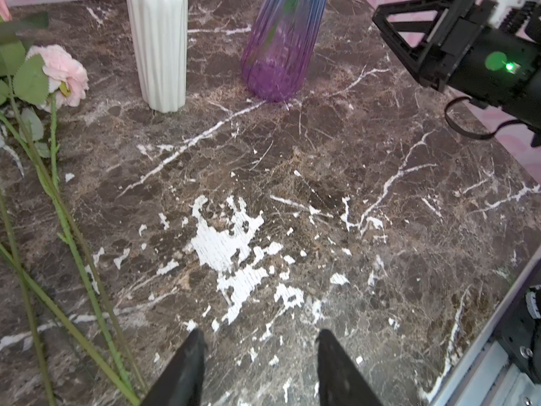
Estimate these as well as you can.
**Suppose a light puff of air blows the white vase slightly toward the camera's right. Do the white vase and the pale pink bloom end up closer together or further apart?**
further apart

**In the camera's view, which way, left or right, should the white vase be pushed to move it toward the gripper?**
right

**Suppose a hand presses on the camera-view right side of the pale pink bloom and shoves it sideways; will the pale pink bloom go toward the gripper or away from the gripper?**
away from the gripper

